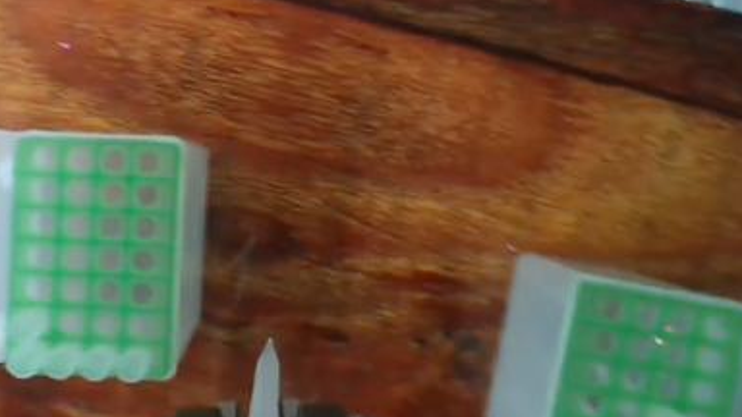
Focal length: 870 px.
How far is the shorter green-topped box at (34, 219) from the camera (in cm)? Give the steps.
True size ≈ 12.3 cm
Edge pixels: (29, 375), (38, 132)
Apparent size = √((38 − 29)² + (375 − 132)²) = 243 px
Depth = focal length × true size / apparent size = 870 × 12.3 / 243 = 44.0 cm
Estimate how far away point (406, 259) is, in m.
0.578
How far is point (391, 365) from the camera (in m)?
0.582
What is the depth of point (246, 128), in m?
0.576
